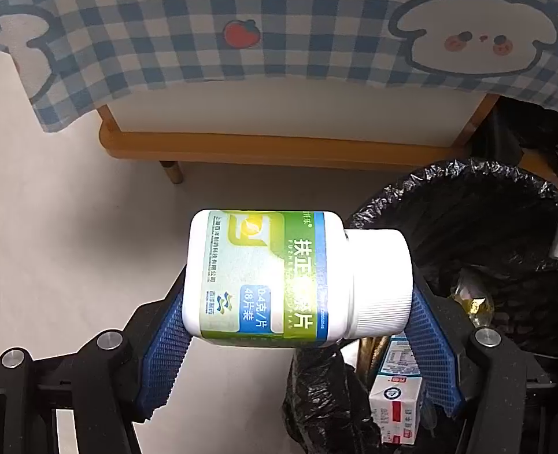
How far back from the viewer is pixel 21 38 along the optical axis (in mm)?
163

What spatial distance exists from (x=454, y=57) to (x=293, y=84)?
0.138 meters

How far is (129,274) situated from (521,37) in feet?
1.722

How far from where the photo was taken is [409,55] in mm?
207

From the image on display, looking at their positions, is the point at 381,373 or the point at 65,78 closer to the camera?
the point at 65,78

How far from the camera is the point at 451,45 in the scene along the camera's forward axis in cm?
19.3

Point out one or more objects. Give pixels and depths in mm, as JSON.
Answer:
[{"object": "bin", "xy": [480, 197], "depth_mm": 262}]

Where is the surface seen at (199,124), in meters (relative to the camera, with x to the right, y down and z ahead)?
(-0.082, -0.103, 0.347)

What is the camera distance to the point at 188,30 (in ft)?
0.637

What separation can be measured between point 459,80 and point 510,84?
0.152 feet

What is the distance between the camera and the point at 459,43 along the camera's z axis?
7.46 inches

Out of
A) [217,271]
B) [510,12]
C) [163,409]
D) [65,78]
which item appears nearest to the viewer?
[217,271]

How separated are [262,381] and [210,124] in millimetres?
321

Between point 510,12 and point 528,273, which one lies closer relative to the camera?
point 510,12

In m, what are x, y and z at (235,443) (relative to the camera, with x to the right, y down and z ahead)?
(-0.060, 0.286, 0.403)

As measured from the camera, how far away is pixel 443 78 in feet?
0.738

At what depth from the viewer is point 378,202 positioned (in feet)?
0.747

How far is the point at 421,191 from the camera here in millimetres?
241
